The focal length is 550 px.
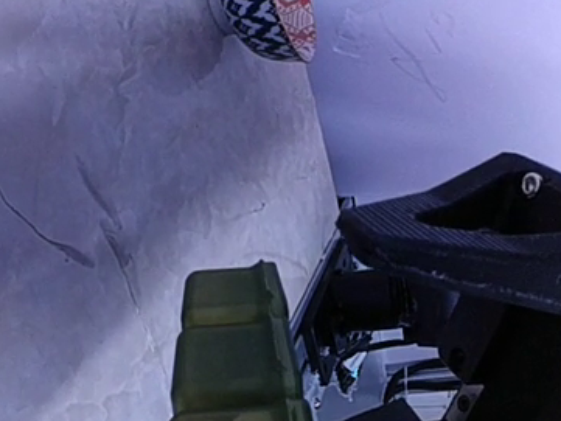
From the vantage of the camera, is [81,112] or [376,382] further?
[376,382]

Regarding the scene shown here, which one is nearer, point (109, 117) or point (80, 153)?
point (80, 153)

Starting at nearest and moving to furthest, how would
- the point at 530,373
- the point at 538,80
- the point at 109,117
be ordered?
the point at 530,373 < the point at 109,117 < the point at 538,80

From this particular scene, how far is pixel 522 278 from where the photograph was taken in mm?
100

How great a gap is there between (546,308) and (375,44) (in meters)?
0.605

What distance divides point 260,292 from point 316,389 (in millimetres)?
369

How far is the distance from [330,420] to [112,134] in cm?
36.5

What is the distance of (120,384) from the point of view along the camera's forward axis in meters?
0.221

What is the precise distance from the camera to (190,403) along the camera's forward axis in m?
0.087

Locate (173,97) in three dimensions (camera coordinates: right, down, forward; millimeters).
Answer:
(-60, -65, 304)

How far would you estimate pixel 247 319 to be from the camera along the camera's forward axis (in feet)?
0.366

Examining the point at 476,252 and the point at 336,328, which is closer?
the point at 476,252

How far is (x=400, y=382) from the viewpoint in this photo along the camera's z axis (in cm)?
76.1

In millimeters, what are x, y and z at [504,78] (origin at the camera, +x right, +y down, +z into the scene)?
(281, -165, 636)

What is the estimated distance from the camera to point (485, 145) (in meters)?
0.673

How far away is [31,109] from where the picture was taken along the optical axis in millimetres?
194

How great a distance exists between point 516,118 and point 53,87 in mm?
596

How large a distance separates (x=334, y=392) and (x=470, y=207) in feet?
1.422

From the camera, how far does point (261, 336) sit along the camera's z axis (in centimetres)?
10.7

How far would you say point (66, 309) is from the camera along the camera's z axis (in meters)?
0.196

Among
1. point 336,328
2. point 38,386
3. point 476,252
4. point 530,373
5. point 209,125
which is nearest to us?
point 476,252

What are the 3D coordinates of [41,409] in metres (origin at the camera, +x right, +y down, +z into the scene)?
(-0.085, 0.071, 0.174)

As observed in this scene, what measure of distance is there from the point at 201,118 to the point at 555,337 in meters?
0.251
